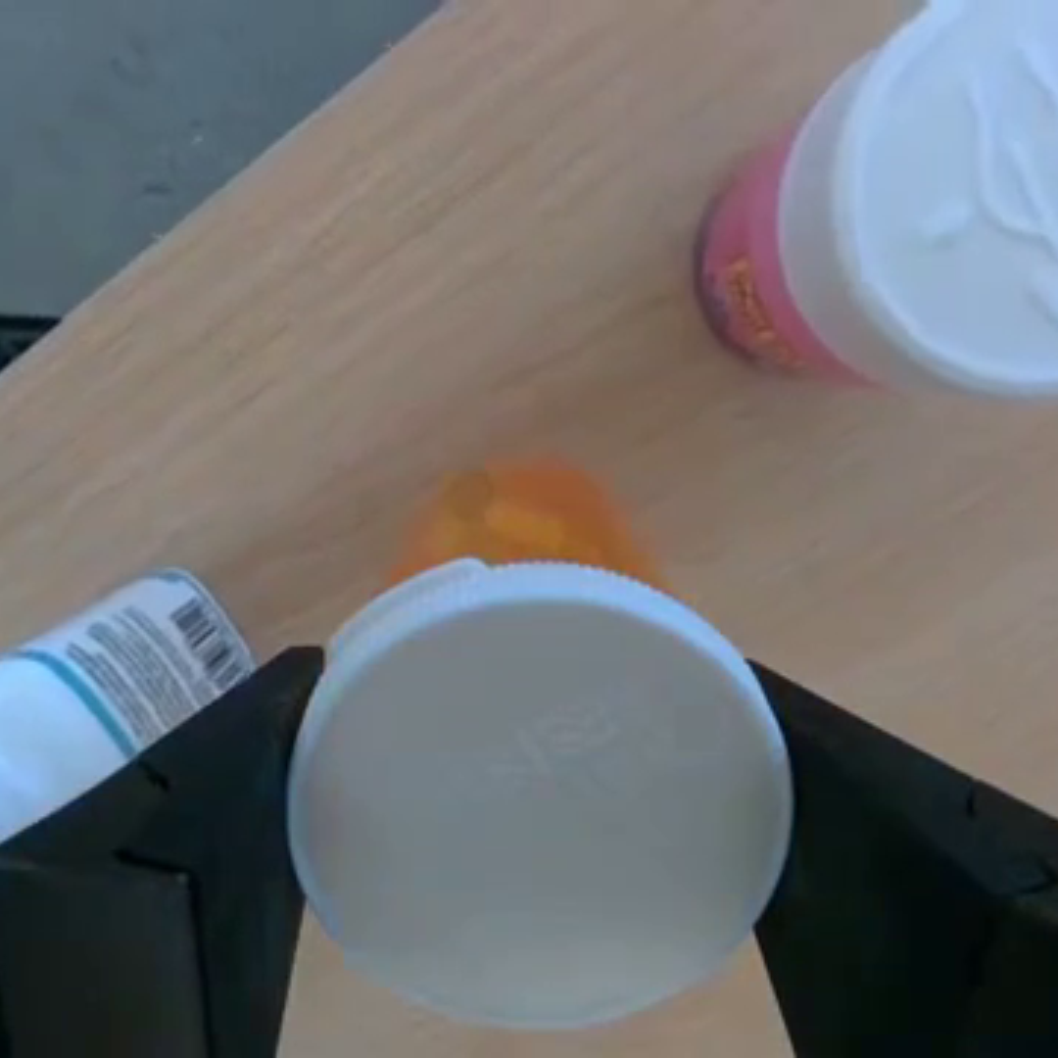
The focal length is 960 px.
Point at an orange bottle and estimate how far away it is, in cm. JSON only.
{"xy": [518, 512], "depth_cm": 13.3}
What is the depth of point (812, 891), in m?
0.078
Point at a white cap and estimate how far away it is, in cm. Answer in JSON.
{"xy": [539, 783], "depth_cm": 8.0}
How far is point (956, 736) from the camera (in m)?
0.169
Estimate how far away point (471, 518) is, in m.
0.134
